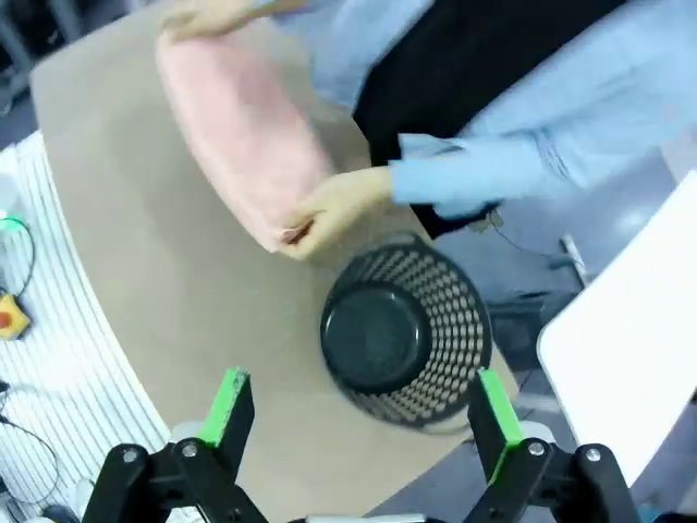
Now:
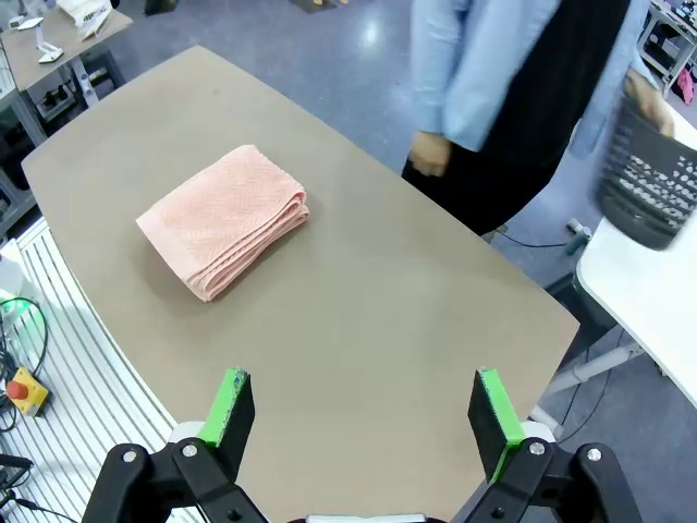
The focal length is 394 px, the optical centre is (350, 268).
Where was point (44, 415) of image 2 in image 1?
[23, 339]
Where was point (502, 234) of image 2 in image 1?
[495, 229]
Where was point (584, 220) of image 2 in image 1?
[578, 240]
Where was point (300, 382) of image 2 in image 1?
[259, 384]
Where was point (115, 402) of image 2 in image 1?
[91, 341]
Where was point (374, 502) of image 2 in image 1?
[296, 494]
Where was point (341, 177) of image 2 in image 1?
hidden
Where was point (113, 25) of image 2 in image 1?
out of view
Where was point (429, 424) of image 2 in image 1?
[358, 445]
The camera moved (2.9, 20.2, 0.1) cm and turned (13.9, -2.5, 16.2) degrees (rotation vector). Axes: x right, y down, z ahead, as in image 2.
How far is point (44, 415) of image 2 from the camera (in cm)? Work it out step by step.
In image 1: (23, 339)
Lens distortion: too large to triangulate
Depth ≈ 61.7 cm
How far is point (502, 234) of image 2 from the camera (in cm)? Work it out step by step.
In image 1: (495, 229)
Lens distortion: too large to triangulate
Depth ≈ 178.7 cm
